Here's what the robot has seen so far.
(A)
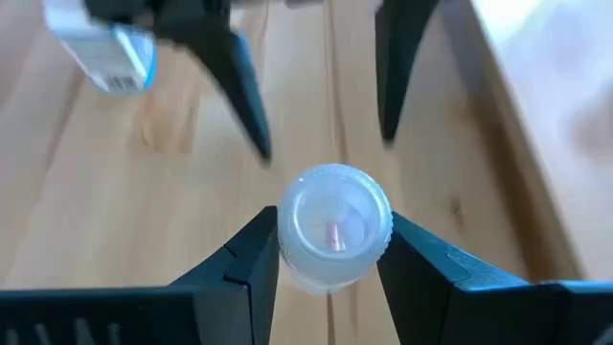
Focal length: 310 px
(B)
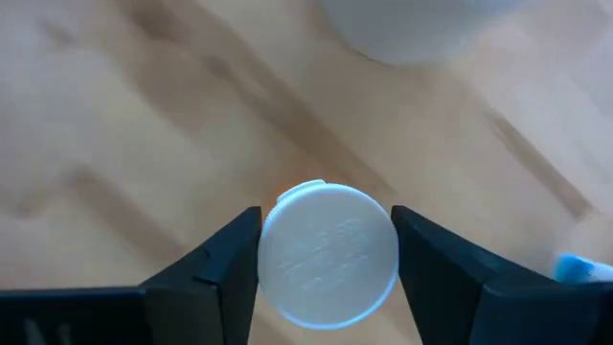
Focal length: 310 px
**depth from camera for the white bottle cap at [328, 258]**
It's 90 mm away.

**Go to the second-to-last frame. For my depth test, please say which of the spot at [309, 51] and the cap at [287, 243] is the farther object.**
That would be the spot at [309, 51].

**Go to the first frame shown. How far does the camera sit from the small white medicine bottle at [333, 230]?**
I'd say 84 mm.

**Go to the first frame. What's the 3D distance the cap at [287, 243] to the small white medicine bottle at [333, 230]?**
Best guess: 13 mm.

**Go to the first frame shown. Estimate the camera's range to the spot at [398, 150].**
About 212 mm.

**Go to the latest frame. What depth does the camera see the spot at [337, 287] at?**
Roughly 91 mm.

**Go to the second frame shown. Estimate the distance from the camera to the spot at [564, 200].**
I'd estimate 169 mm.

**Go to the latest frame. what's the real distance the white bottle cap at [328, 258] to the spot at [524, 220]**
It's about 136 mm.

